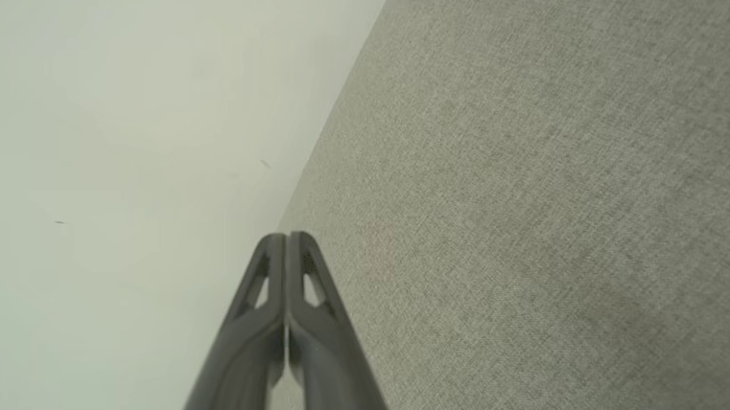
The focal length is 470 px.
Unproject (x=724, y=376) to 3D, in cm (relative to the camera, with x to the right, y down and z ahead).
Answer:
(9.5, 4.6, 13.6)

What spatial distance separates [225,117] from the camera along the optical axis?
59.4 cm

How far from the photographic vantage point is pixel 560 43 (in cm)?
21.7

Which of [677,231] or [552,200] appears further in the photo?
[552,200]

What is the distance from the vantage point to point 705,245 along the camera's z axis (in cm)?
14.9

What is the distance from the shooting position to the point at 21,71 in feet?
1.67

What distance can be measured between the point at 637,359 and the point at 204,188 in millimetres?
574

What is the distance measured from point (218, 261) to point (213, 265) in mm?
10

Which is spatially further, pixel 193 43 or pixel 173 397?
pixel 173 397

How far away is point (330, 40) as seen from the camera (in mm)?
577

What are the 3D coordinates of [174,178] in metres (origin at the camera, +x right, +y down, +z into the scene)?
(-0.261, -0.036, 0.620)

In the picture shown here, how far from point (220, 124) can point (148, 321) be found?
362mm

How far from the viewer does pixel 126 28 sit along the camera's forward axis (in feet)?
1.69

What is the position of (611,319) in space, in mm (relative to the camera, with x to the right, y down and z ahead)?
(80, 37, 166)

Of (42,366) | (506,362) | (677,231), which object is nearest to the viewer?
(677,231)

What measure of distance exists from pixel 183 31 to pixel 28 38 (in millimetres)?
180

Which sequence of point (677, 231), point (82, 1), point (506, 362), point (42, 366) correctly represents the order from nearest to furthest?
point (677, 231) → point (506, 362) → point (82, 1) → point (42, 366)

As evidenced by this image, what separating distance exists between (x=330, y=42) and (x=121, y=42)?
25.1 cm

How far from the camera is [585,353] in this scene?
16.9 centimetres

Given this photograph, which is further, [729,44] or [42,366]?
[42,366]

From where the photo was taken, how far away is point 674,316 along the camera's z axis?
0.15 metres

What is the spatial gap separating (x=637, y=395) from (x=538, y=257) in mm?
58

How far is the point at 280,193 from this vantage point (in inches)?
26.17
